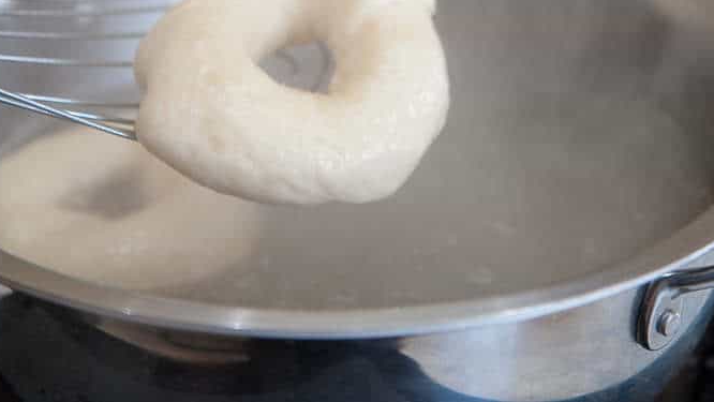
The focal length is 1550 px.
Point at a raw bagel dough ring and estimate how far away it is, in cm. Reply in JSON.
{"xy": [285, 120], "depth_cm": 51.9}
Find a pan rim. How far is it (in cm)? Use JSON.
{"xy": [362, 324], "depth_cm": 45.2}
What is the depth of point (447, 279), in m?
0.582
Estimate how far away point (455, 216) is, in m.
0.616
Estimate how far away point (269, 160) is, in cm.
51.6
